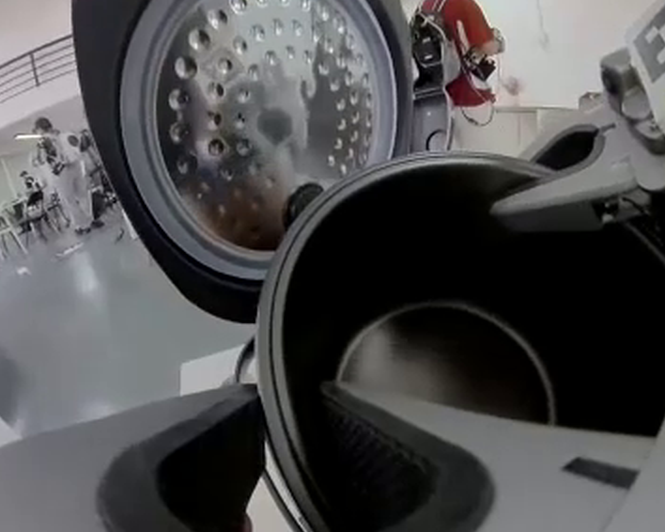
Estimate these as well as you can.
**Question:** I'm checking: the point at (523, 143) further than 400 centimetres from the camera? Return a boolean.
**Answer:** False

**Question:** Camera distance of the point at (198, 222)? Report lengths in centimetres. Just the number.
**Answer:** 15.3

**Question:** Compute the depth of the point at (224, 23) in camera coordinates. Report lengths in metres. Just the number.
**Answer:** 0.114

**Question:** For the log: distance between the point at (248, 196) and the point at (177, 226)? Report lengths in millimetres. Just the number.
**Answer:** 53

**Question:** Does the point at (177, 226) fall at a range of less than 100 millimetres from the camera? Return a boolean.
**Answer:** False

